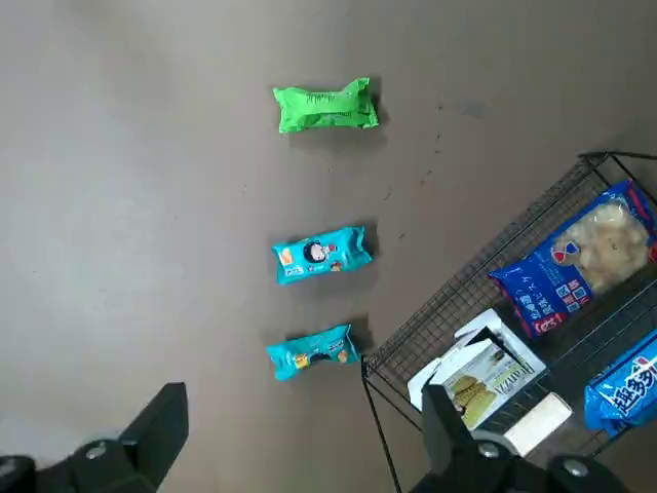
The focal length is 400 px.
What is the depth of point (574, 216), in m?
0.489
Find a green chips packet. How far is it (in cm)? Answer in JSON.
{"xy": [347, 107], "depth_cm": 46.8}
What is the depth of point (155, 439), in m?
0.113
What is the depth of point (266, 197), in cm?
53.8
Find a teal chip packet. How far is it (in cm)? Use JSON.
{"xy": [295, 354], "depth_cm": 52.8}
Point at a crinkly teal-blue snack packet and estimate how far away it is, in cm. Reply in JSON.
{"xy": [339, 251], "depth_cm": 50.8}
